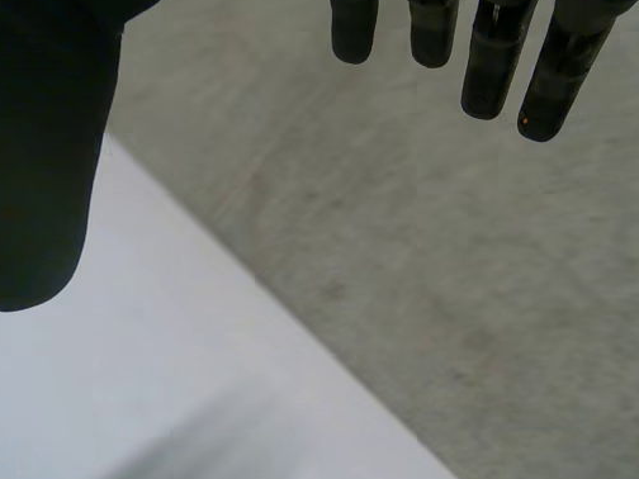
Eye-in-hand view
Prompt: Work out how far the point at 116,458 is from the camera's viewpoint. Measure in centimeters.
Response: 35.0

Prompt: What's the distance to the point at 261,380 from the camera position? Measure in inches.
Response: 21.4

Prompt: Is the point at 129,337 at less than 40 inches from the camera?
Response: Yep

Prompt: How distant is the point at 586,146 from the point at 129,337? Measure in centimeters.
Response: 54.7

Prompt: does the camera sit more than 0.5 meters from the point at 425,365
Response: Yep

